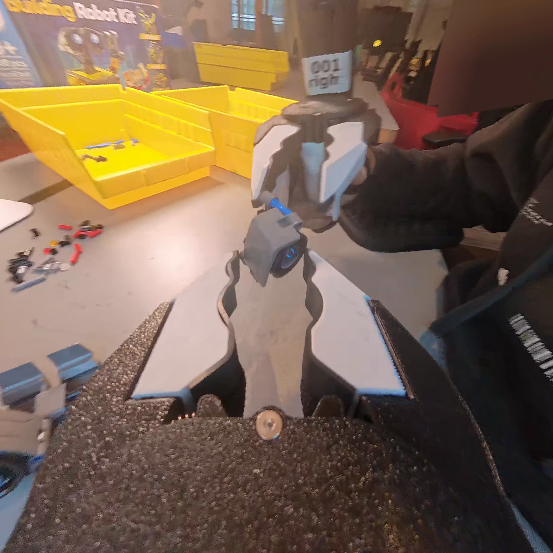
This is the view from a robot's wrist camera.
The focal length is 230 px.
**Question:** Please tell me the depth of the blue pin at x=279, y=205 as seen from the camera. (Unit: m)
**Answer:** 0.127 m

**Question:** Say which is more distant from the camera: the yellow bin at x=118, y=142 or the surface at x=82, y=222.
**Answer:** The yellow bin at x=118, y=142

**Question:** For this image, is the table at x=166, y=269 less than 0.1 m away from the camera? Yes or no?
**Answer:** No

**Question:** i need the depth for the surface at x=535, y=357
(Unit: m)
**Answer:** 0.158 m

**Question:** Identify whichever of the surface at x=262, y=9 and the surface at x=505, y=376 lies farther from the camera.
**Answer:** The surface at x=262, y=9

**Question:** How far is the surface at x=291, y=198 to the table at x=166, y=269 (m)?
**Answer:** 0.164 m

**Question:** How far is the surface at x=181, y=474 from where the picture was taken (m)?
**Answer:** 0.045 m

